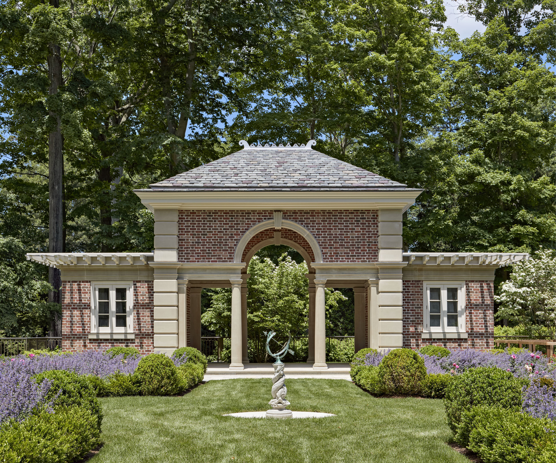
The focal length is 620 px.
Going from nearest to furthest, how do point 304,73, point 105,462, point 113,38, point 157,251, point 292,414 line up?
1. point 105,462
2. point 292,414
3. point 157,251
4. point 113,38
5. point 304,73

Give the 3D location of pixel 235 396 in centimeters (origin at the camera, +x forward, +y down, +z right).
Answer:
(1587, 426, -110)

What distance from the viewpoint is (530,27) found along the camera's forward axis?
39375mm

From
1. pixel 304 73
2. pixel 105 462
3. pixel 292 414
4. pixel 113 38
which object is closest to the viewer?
pixel 105 462

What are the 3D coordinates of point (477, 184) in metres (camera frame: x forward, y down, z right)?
(35.16, -2.67, 11.37)

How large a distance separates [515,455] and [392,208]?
13026mm

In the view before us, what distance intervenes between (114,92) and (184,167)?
224 inches

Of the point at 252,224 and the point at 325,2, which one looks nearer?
the point at 252,224

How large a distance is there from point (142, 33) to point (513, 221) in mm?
23651

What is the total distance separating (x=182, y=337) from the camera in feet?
68.7

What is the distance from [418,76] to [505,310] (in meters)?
13.2

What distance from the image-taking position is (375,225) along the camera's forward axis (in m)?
21.2

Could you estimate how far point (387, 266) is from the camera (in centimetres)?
2094

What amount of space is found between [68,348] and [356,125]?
2008 cm

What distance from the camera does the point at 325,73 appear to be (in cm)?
3566

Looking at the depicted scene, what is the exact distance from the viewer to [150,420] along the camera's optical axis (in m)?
12.8

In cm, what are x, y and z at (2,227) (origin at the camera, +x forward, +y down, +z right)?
(3188, -22, -1426)

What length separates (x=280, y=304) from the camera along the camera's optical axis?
28531 mm

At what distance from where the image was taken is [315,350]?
21.5m

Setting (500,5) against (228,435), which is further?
(500,5)

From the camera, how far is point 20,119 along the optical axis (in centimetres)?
2966

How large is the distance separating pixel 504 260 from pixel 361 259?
488 cm
